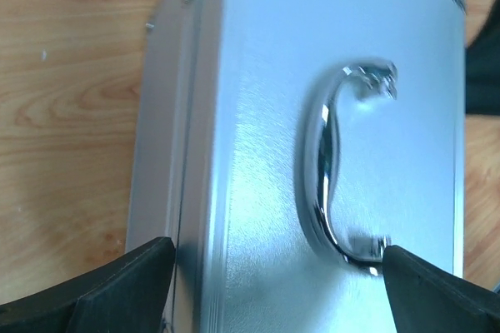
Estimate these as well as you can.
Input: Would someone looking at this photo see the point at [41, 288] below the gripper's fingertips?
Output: yes
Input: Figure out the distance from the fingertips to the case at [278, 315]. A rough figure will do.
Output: 0.03 metres
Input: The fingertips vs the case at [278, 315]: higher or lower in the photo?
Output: higher
